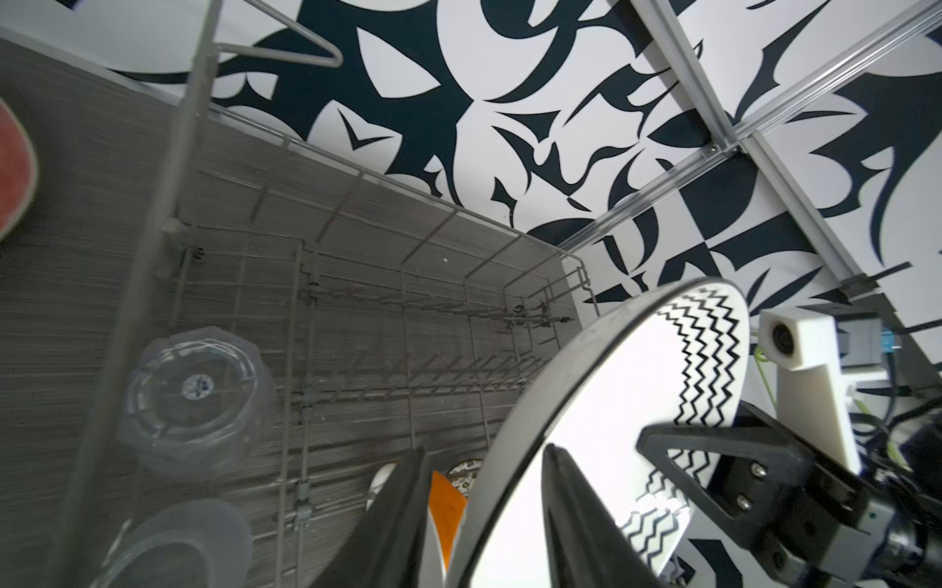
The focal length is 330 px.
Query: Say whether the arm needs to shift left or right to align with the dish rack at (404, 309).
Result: Left.
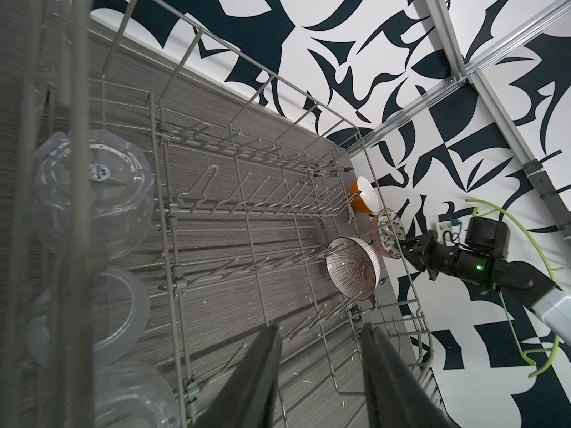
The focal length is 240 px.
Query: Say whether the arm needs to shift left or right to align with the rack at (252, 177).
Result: Left.
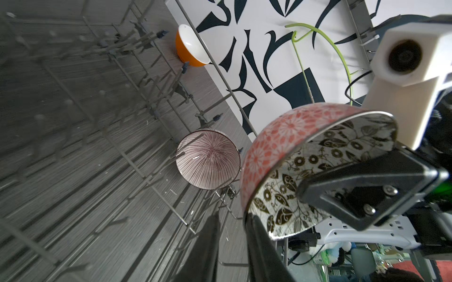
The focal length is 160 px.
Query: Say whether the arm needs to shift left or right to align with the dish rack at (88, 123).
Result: Left.
